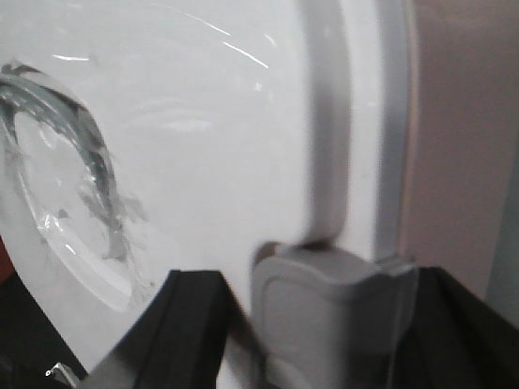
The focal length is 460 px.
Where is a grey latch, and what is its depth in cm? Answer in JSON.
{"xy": [332, 311], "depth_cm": 8.6}
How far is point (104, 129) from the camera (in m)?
0.157
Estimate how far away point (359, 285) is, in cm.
8.4
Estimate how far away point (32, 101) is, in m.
0.185
